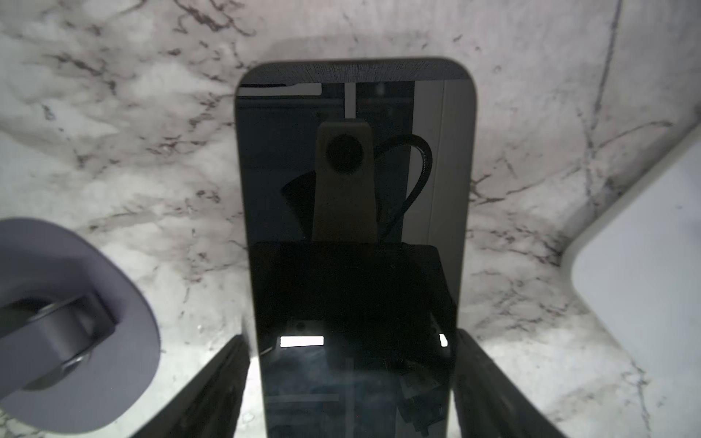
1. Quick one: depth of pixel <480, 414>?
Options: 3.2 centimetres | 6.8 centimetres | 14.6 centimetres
6.8 centimetres
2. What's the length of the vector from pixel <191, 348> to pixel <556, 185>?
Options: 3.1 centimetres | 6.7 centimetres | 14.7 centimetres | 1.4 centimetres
14.7 centimetres
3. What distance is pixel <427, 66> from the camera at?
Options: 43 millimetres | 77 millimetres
77 millimetres
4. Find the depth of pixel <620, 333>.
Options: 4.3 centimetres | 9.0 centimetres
9.0 centimetres
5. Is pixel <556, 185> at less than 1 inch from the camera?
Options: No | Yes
No
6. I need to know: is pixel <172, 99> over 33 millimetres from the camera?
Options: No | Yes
Yes
